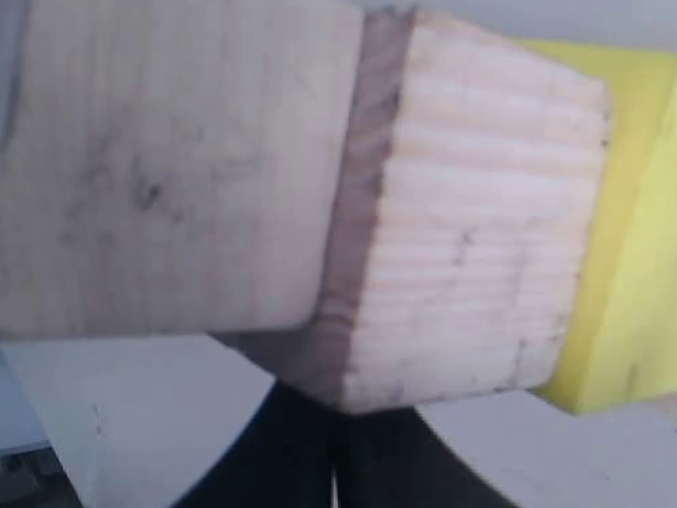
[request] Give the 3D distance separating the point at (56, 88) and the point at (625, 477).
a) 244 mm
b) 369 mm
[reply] a) 244 mm
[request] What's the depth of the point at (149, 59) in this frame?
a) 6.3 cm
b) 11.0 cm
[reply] a) 6.3 cm
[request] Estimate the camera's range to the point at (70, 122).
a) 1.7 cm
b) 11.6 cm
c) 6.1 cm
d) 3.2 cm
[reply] c) 6.1 cm
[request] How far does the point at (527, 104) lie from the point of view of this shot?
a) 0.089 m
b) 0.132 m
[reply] a) 0.089 m
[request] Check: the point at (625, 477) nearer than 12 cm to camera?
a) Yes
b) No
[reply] b) No
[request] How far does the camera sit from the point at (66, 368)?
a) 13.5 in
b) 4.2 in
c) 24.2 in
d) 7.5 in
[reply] c) 24.2 in
